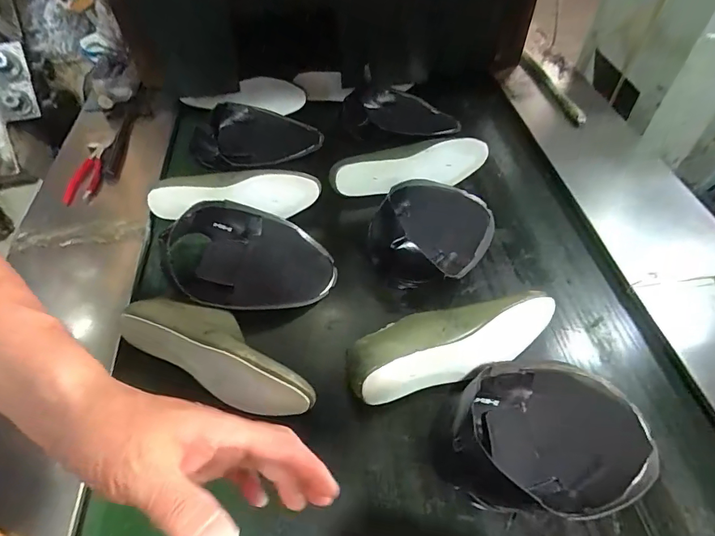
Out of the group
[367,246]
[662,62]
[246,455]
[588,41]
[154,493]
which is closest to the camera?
[154,493]

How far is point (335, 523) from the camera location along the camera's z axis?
49.2cm

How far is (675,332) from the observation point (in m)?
0.64

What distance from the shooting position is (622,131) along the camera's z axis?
107.1 centimetres

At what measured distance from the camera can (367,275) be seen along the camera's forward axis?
0.70 metres

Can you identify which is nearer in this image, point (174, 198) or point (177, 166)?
point (174, 198)

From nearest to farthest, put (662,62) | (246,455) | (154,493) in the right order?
(154,493) → (246,455) → (662,62)

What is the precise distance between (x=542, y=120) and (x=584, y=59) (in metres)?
0.38

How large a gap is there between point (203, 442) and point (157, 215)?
63.8 centimetres

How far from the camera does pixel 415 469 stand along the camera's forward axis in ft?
1.69

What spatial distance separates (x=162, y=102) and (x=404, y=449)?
0.97m

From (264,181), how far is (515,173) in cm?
53.4

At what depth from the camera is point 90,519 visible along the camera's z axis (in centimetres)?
48.9

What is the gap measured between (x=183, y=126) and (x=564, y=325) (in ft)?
3.09

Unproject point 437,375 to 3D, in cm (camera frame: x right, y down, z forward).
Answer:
(10.5, 14.1, 55.3)

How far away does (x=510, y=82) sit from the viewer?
1075mm

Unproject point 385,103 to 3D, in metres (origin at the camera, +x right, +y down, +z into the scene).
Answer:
(0.069, -0.398, 1.029)

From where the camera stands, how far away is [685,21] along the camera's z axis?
924 millimetres

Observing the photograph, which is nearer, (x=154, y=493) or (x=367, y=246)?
(x=154, y=493)

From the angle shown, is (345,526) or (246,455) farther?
(345,526)

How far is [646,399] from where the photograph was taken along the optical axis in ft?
1.90

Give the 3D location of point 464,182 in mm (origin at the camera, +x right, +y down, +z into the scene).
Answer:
(222, -177, 870)

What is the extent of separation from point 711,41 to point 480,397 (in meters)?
0.86
